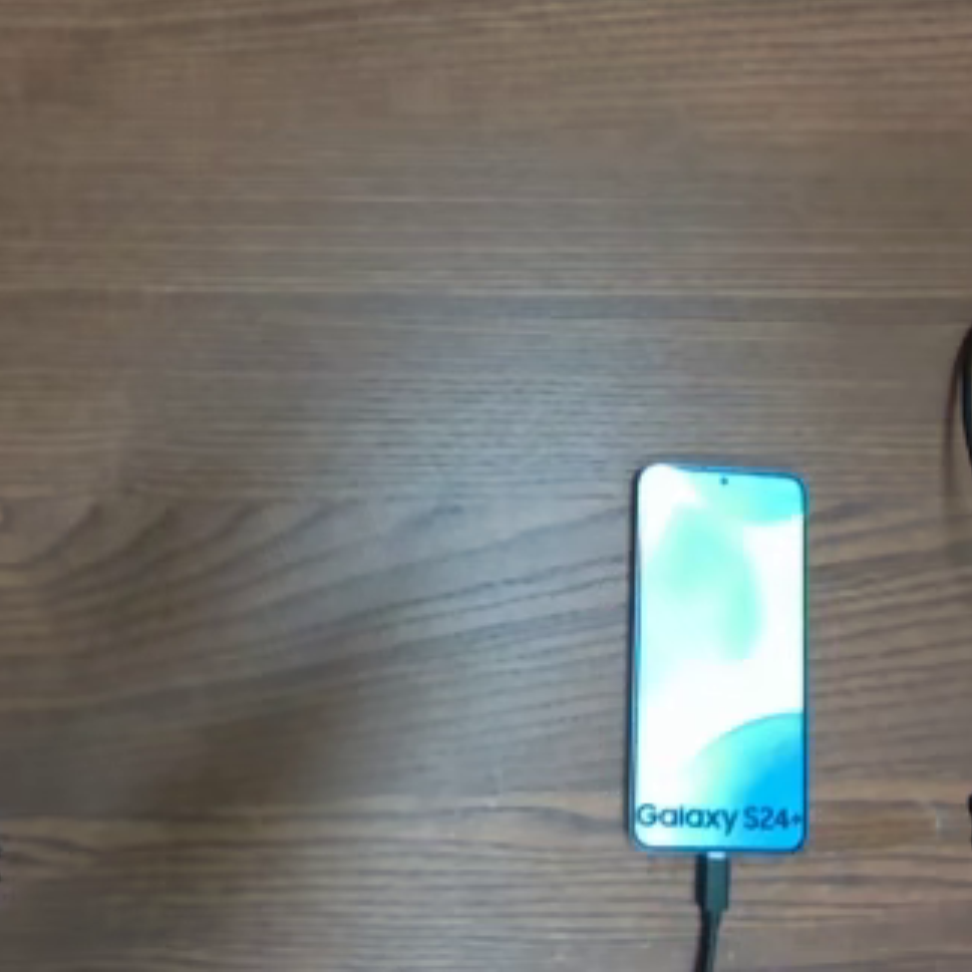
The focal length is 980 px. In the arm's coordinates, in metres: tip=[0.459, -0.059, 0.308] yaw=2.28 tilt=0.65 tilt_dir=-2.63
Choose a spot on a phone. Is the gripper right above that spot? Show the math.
Phone: pixel (717, 645)
Spot straight below the gripper: (341, 649)
Gap right in the picture ~ 0.157 m
Gap up in the picture ~ 0.002 m
Picture right, in the arm's axes = (cos(yaw), sin(yaw)) = (cos(2.28), sin(2.28)) = (-0.651, 0.759)
Picture up, in the arm's axes = (-sin(yaw), cos(yaw)) = (-0.759, -0.651)
Move = gap right * picture right + gap up * picture up = 0.157 * (-0.651, 0.759) + 0.002 * (-0.759, -0.651) = (-0.104, 0.118) m
New position = tip + move = (0.459, -0.059) + (-0.104, 0.118) = (0.355, 0.059) m
Length of the move = sqrt((-0.104)**2 + 0.118**2) = 0.157 m
Lined up (within 0.02 m)? 0.157 >= 0.02, so no
